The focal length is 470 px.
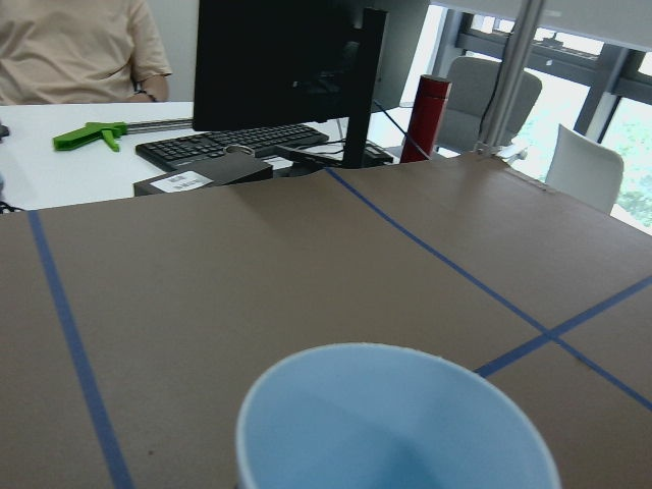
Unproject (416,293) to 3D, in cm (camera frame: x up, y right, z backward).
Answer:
(-5.4, 9.5, -49.8)

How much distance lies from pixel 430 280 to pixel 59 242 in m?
0.389

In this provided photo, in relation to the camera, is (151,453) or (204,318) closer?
(151,453)

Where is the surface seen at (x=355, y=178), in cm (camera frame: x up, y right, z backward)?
(10.0, 4.5, -73.3)

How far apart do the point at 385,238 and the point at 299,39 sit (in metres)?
0.359

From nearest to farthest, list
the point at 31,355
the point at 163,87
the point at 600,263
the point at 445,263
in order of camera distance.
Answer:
the point at 31,355 < the point at 445,263 < the point at 600,263 < the point at 163,87

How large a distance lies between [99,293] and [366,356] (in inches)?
12.38

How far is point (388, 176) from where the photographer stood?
76.4cm

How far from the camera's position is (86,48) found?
4.261 ft

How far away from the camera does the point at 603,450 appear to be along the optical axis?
361mm

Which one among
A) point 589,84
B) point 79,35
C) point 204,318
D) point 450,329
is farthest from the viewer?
point 589,84

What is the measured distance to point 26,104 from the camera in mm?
1252

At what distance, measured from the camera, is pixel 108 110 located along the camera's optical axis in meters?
1.095

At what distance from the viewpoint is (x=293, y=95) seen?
2.566 feet

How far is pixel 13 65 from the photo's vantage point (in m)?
1.229

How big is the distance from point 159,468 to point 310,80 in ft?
2.137

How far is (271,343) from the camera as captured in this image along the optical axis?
15.77 inches

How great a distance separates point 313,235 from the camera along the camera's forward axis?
1.850 feet

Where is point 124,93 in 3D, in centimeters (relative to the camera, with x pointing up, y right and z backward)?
(45.0, -60.6, -141.2)

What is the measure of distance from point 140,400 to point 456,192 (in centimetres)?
57.9

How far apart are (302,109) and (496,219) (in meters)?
0.373

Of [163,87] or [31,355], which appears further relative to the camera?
[163,87]

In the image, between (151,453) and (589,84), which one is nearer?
(151,453)
